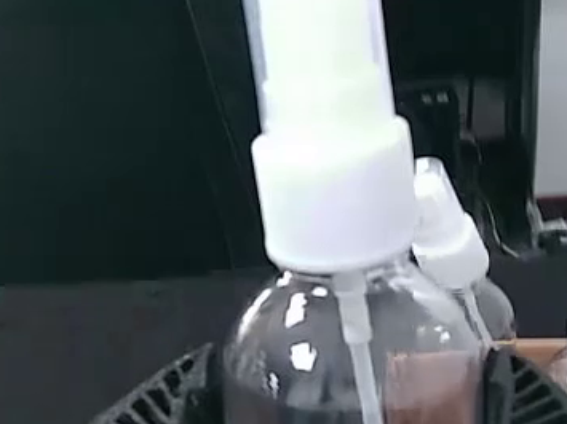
[request] Camera distance of pixel (x=82, y=212)? Report lengths in centimeters. Round it. Digits only.
[reply] 71
[request] how much behind the capped bottle @ (x=297, y=400) is pixel (x=106, y=8)
Report lengths in centimeters. Round it. Digits only.
[reply] 46
[request] what depth is pixel (x=179, y=141) at
Report lengths in centimeters. Round it. Digits only.
[reply] 66
[request] Tell me the distance from the viewpoint to pixel (x=184, y=231). Report lengths in centimeters. Round it. Digits only.
[reply] 72
[request] Pixel (x=318, y=157) and pixel (x=75, y=257): which one is nearer to the camera?
[reply] pixel (x=318, y=157)
[request] Is the separation between pixel (x=142, y=286) and the camera under 30cm? Reply YES or NO.
[reply] NO
